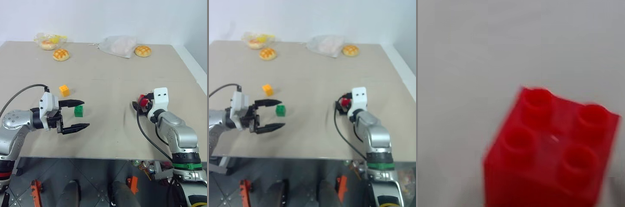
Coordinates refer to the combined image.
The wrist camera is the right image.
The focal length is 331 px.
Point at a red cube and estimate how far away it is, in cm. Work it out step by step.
Position in the image: (552, 165)
Endpoints: (493, 141), (601, 186)
Size in pixels = √((601 - 493)² + (186 - 141)²) = 117 px
Actual size ≈ 3.0 cm
Distance = focal length · actual size / size in pixels = 331 · 3.0 / 117 = 8.5 cm
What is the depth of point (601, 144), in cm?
8.8
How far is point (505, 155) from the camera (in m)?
0.084
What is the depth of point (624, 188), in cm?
10.9
